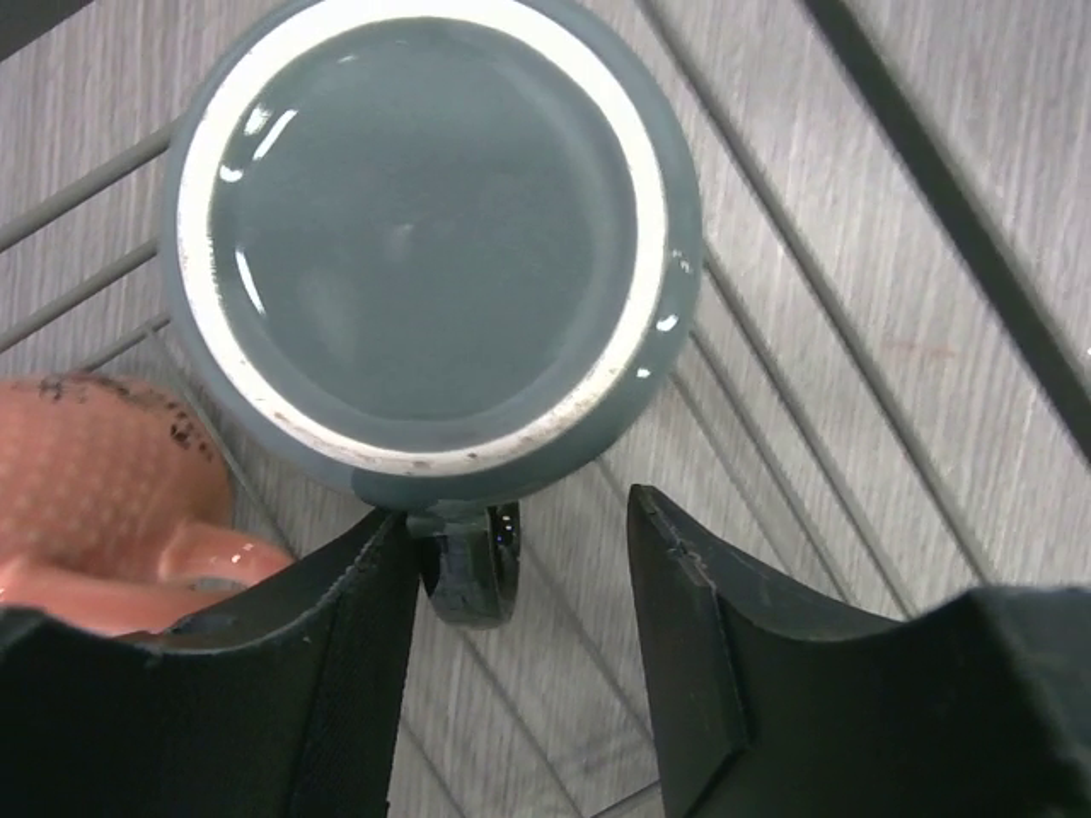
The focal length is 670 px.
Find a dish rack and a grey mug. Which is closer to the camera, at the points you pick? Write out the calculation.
Dish rack: pixel (767, 426), depth: about 20.9 cm
Grey mug: pixel (427, 239), depth: about 10.0 cm
Depths: 10.0 < 20.9
Closer to the camera: grey mug
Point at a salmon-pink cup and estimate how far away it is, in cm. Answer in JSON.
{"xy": [103, 495], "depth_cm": 13.8}
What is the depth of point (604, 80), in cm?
9.6
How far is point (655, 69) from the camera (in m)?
0.20
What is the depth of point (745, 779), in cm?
7.2
